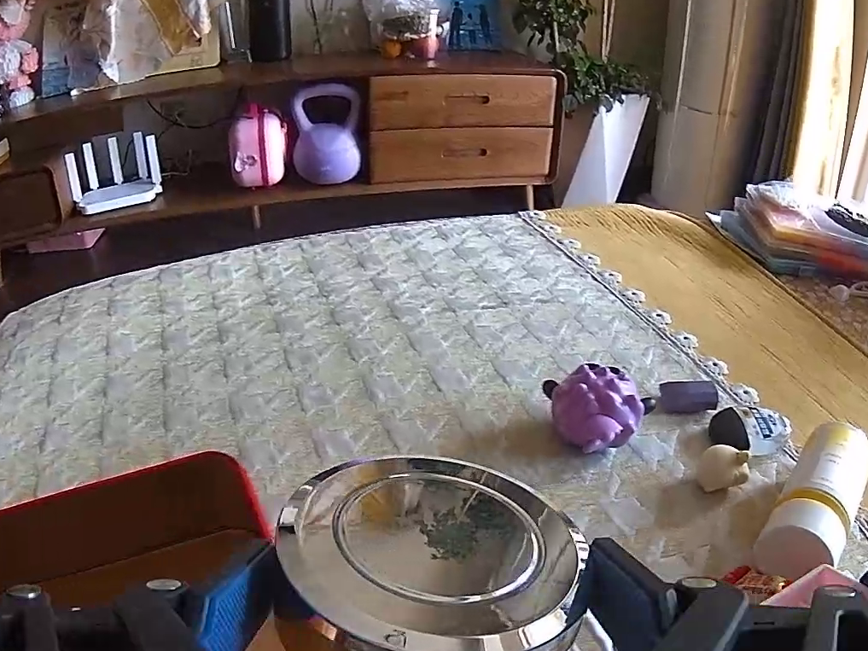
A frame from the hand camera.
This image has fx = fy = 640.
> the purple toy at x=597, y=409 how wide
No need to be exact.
About 5 centimetres.
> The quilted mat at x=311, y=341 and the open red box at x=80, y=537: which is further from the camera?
The quilted mat.
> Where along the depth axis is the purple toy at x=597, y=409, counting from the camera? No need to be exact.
About 34 centimetres.
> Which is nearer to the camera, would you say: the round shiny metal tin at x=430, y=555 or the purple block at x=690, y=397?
The round shiny metal tin.
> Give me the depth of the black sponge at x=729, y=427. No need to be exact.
About 36 centimetres.
